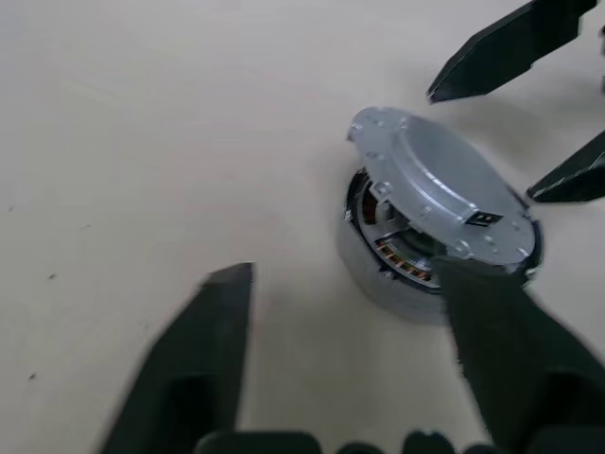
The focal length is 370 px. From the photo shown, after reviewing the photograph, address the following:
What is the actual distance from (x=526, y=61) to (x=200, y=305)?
0.17 meters

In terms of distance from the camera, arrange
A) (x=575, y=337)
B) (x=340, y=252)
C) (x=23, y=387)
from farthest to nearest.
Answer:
(x=340, y=252)
(x=23, y=387)
(x=575, y=337)

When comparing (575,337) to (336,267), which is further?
(336,267)

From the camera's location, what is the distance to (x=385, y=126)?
0.499 ft

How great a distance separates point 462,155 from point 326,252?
7.0 centimetres

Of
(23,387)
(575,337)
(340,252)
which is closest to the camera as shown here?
(575,337)

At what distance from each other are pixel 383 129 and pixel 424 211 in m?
0.04

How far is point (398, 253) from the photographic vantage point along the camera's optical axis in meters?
0.14

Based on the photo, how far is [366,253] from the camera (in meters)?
0.14

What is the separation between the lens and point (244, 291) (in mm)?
90

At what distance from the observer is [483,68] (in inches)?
6.37

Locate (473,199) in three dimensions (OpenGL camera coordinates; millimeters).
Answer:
(62, 11, -135)

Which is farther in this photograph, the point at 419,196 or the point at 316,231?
the point at 316,231

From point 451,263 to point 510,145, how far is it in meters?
0.15

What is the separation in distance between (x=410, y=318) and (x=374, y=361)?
0.02 meters

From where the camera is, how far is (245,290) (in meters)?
0.09

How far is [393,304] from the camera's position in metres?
0.15

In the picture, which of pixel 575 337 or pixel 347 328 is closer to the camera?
pixel 575 337

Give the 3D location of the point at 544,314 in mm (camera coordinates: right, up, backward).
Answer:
(49, -17, -75)

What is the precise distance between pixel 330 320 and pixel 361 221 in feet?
0.13

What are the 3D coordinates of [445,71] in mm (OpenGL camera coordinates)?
(61, 68, -159)

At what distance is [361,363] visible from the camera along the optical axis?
0.13 m

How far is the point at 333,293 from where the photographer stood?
150 mm
